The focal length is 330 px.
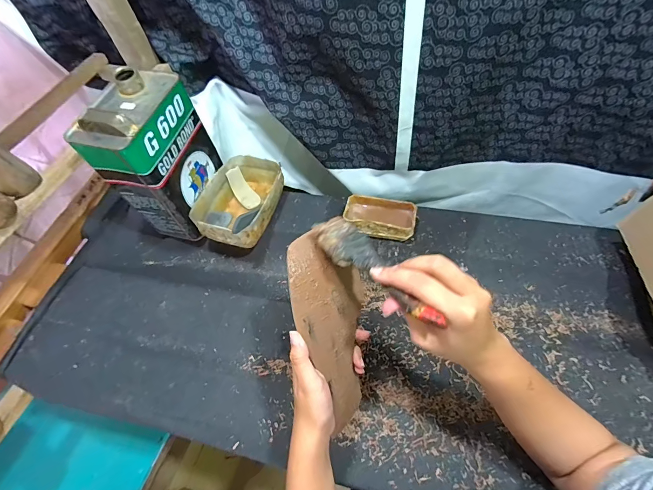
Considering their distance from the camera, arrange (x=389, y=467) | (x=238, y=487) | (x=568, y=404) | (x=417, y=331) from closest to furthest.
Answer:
(x=417, y=331), (x=568, y=404), (x=389, y=467), (x=238, y=487)

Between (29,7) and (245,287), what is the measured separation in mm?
800

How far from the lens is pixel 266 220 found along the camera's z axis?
0.607m

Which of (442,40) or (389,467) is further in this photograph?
(442,40)

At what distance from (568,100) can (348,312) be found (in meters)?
0.609

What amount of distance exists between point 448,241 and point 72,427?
0.908 m

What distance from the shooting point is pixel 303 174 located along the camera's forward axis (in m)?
0.931

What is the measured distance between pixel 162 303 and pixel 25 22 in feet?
2.579

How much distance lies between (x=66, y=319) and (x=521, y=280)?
0.785 m

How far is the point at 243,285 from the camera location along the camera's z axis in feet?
1.966

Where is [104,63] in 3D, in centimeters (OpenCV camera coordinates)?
(-50.0, -40.9, 76.4)

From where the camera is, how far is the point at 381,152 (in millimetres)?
731

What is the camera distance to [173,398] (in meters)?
0.481

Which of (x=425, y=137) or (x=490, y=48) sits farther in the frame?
(x=425, y=137)

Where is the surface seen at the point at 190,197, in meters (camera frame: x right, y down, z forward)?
(-0.240, -0.084, 0.588)

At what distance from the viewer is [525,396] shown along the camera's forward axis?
0.291m

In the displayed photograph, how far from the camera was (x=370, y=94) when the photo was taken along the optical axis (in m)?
0.621

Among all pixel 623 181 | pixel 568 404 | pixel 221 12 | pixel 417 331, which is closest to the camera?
pixel 417 331

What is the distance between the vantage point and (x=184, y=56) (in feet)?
2.275

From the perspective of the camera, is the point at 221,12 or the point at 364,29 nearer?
the point at 364,29

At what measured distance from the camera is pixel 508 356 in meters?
0.284

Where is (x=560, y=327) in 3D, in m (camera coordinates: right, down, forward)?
(0.371, 0.131, 0.504)
